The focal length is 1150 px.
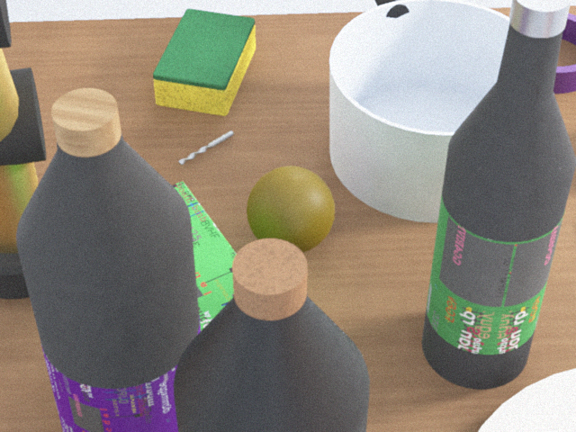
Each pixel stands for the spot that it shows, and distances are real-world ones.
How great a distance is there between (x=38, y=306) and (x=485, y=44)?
0.516 meters

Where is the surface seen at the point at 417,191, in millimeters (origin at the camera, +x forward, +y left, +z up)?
(881, -99, 19)

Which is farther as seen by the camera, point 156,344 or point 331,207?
point 331,207

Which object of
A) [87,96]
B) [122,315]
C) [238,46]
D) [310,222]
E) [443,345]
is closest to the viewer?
[87,96]

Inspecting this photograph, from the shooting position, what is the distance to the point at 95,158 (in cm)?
52.7

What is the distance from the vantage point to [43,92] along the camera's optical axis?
101.6 cm

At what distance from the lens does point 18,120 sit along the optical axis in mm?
749

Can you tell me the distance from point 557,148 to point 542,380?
18.8cm

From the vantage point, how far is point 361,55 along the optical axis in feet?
3.156

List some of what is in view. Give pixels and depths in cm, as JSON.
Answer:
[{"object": "ball", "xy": [291, 207], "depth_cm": 83.4}]

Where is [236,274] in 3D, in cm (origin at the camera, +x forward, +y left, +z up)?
(45.5, 2.1, -2.3)

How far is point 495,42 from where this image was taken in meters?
0.954

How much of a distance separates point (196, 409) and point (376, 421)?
1.002 ft

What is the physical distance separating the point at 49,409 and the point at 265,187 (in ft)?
0.724

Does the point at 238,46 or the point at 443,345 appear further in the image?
the point at 238,46

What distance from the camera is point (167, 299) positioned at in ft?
1.889

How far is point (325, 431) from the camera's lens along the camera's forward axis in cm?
48.6

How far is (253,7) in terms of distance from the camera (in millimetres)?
2574
